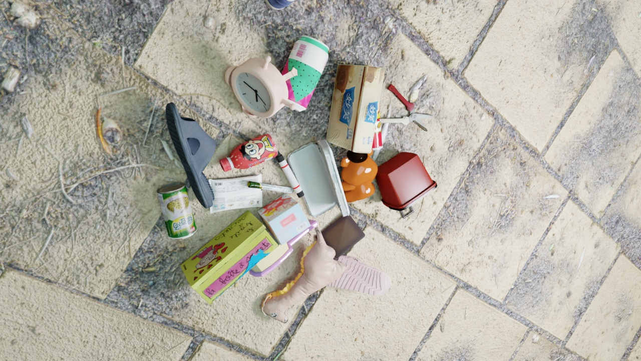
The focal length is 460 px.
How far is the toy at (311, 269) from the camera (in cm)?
126.2
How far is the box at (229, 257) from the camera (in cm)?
113.4
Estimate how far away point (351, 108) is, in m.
1.128
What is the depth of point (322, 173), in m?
1.153
